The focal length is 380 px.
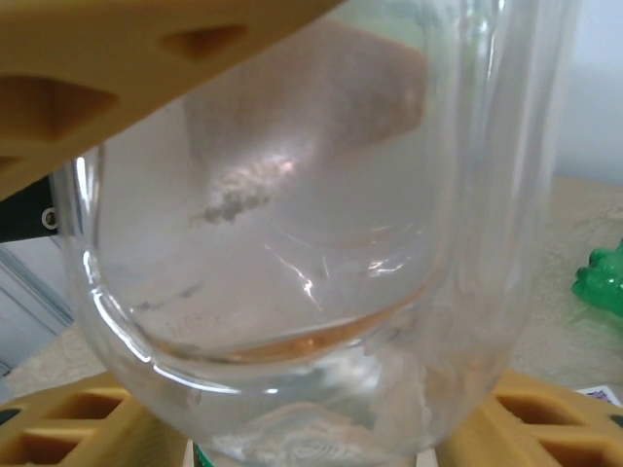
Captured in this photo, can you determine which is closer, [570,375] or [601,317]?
[570,375]

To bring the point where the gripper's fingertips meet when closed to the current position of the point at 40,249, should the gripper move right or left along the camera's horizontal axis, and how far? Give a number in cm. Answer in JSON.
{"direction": "left", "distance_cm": 42.0}

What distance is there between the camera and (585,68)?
0.487 metres

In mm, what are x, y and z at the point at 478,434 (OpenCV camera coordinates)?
(29, 35, 66)

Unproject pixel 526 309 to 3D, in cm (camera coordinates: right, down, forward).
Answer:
(24.1, 8.8, 42.4)

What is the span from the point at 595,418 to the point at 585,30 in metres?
0.567

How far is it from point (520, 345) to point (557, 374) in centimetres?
4.0

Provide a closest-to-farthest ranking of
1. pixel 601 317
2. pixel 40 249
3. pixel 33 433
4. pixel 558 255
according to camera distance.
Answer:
pixel 33 433
pixel 601 317
pixel 558 255
pixel 40 249

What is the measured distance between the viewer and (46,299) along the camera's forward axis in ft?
2.028

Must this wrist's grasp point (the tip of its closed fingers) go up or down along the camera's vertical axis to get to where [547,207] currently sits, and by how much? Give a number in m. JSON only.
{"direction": "up", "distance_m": 0.067}

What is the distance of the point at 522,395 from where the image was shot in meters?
0.070

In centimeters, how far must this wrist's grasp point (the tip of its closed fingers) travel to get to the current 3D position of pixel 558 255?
48.3

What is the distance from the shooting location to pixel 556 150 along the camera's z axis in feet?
1.869

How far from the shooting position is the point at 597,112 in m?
0.506

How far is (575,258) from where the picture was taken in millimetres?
458

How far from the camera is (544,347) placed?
0.389 meters

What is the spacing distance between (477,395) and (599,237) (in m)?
0.520

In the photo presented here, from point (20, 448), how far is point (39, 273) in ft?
2.180

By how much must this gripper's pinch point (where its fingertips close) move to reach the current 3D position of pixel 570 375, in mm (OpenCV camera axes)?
(251, 104, 271)

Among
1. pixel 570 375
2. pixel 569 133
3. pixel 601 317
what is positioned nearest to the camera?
pixel 570 375

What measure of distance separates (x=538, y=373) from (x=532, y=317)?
6.5cm

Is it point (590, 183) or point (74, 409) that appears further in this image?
point (590, 183)

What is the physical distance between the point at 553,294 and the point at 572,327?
0.044m

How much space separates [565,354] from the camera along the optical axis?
1.246 ft

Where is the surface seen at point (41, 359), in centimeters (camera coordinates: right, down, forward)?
(-39.2, 18.8, 55.7)

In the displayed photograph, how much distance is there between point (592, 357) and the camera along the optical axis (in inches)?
14.64

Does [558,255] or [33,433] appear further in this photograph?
[558,255]
